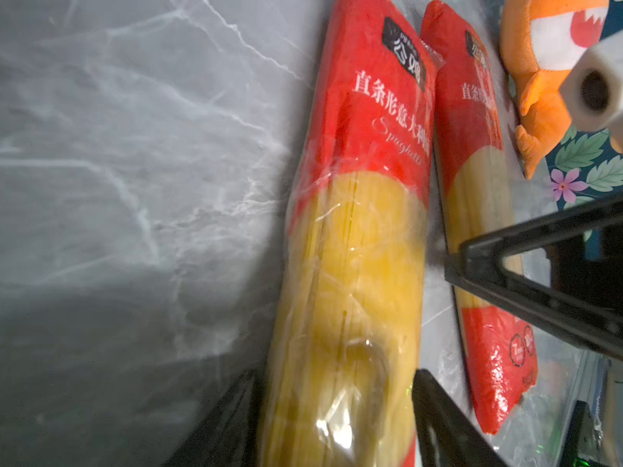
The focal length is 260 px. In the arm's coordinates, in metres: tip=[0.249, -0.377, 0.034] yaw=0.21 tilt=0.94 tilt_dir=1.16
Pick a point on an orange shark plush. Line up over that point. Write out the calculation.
Orange shark plush: at (549, 30)
Spot straight below the gripper: (336, 387)
Offset right in the image ≈ 0.257 m
Offset up in the image ≈ 0.300 m
Image right, in the arm's axes = (cos(yaw), sin(yaw)) = (cos(0.21), sin(0.21)) = (0.978, 0.208)
Image up, in the arm's axes = (-sin(yaw), cos(yaw)) = (-0.208, 0.978)
Move = offset right × image right + offset up × image up = 0.257 × (0.978, 0.208) + 0.300 × (-0.208, 0.978) = (0.189, 0.347) m
Goal = tip + move = (0.249, -0.377) + (0.189, 0.347) = (0.438, -0.030) m
Length of the move = √(0.189² + 0.347²) = 0.395 m
Lined up to begin with (within 0.02 m)? 0.395 ≥ 0.02, so no
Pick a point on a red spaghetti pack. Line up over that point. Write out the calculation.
Red spaghetti pack: at (474, 177)
Spot straight below the gripper: (336, 387)
Offset right in the image ≈ 0.119 m
Offset up in the image ≈ 0.110 m
Image right, in the arm's axes = (cos(yaw), sin(yaw)) = (cos(0.21), sin(0.21)) = (0.978, 0.208)
Image up, in the arm's axes = (-sin(yaw), cos(yaw)) = (-0.208, 0.978)
Move = offset right × image right + offset up × image up = 0.119 × (0.978, 0.208) + 0.110 × (-0.208, 0.978) = (0.094, 0.132) m
Goal = tip + move = (0.249, -0.377) + (0.094, 0.132) = (0.343, -0.245) m
Length of the move = √(0.094² + 0.132²) = 0.162 m
Lined up to begin with (within 0.02 m)? 0.162 ≥ 0.02, so no
